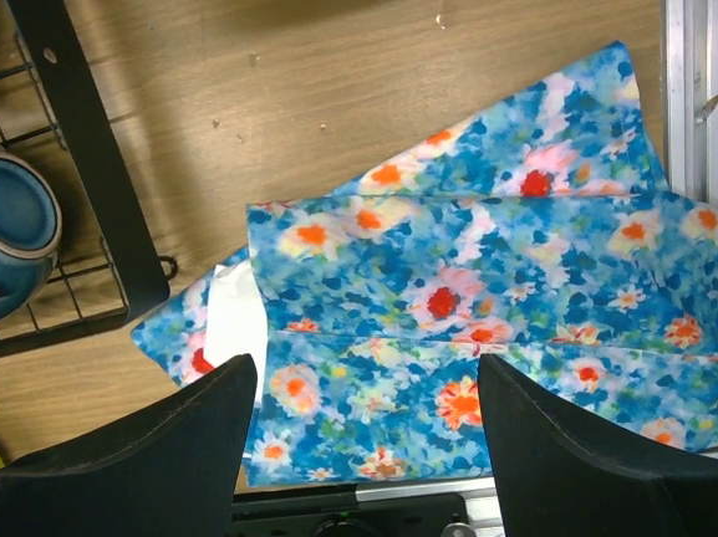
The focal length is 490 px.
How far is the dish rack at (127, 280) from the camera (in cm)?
29.7
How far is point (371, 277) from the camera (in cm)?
30.9
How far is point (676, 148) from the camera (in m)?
0.316
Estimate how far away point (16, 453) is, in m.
0.410
